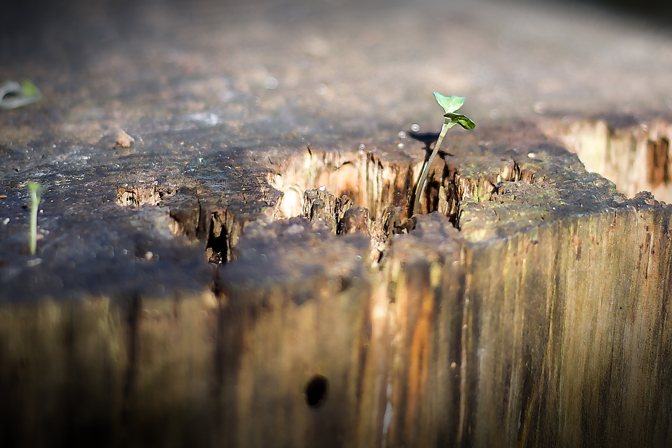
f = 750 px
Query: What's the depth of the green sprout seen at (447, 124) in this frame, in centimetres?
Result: Approximately 22.3cm.
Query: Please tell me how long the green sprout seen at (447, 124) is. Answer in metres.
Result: I make the green sprout seen at (447, 124) about 0.037m.
